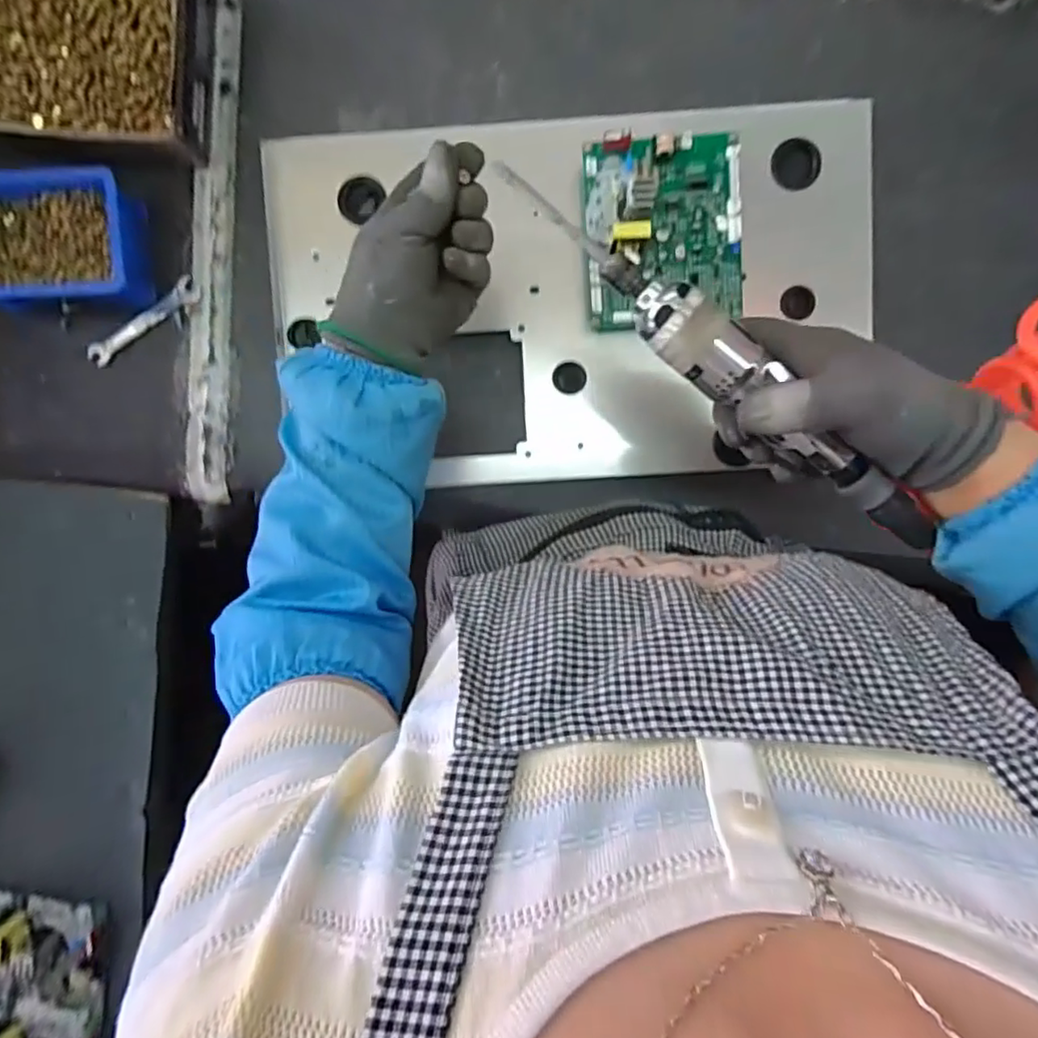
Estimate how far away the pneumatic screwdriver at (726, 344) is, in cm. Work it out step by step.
Edges: (503, 164), (925, 550)
Real size across the line of sight ~ 32.8 cm
Size in pixels = sqrt((925 - 503)**2 + (550 - 164)**2) = 572 px
Focal length ~ 600 px
Depth = focal length * real size / size in pixels = 600 * 32.8 / 572 = 34.4 cm
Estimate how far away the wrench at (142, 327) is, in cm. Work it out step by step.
Edges: (90, 363), (194, 285)
Real size across the line of sight ~ 11.8 cm
Size in pixels = sqrt((194 - 90)**2 + (363 - 285)**2) = 130 px
Depth = focal length * real size / size in pixels = 600 * 11.8 / 130 = 54.5 cm
